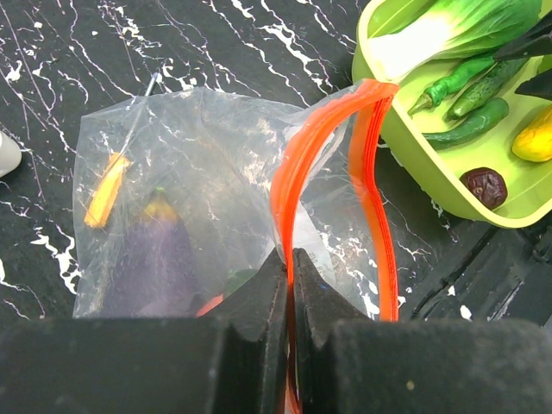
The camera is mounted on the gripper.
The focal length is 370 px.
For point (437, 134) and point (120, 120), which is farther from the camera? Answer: Point (437, 134) is farther.
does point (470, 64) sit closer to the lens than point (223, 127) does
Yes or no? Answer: no
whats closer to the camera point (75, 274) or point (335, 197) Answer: Closer: point (75, 274)
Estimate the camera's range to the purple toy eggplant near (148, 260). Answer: Maybe 33.7 cm.
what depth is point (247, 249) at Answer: Around 35.6 cm.
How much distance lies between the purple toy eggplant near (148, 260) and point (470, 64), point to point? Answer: I'd say 42.4 cm.
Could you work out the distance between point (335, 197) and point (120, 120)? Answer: Approximately 22.3 cm.
